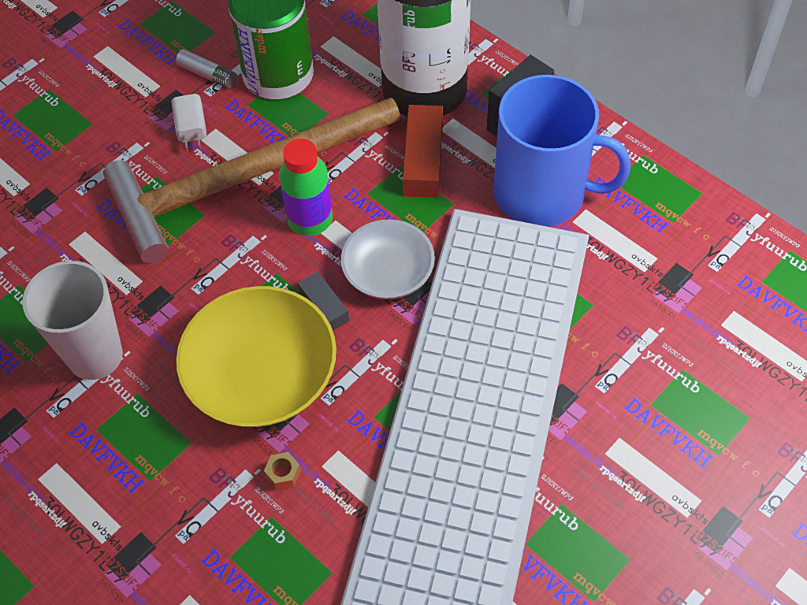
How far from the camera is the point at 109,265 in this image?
1110mm

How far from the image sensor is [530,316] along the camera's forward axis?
105.4cm

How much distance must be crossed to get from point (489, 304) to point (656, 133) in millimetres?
1271

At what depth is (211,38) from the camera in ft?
4.13

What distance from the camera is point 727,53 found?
7.621 feet

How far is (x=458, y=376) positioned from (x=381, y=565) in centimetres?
18.2

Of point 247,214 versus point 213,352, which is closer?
point 213,352

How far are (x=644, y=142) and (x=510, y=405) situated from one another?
332mm

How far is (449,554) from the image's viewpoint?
3.081 ft

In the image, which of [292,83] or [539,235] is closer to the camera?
[539,235]

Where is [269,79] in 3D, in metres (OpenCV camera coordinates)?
(-0.134, -0.223, 1.181)

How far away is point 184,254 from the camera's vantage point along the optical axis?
43.87 inches

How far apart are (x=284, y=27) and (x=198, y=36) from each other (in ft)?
0.56

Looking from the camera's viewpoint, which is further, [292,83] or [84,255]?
[292,83]

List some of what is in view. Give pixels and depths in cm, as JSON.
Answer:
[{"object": "cup", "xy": [71, 306], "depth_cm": 103.1}, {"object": "plug", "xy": [188, 119], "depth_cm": 117.0}]

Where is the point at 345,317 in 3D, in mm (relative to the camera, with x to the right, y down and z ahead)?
(-52, 13, 1063)

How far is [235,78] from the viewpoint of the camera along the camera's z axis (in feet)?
4.00

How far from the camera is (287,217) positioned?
1118 mm
